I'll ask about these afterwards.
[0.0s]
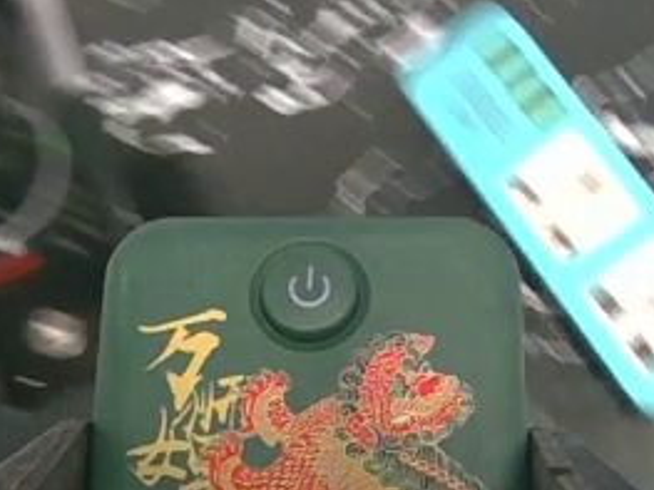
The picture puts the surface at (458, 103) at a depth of 40.2 cm.
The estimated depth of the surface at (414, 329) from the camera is 13.9 cm.
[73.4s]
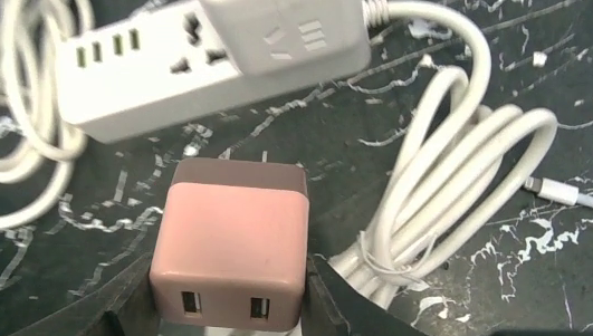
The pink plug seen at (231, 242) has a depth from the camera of 12.3 cm.
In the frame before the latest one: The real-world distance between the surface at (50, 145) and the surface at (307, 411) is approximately 34.7 cm.
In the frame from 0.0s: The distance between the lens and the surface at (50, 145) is 45.7 cm.
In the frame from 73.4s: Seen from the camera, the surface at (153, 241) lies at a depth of 24.7 cm.
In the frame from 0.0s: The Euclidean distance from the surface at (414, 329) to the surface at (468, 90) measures 27.5 cm.
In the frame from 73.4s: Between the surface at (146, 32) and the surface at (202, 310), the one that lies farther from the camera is the surface at (146, 32).
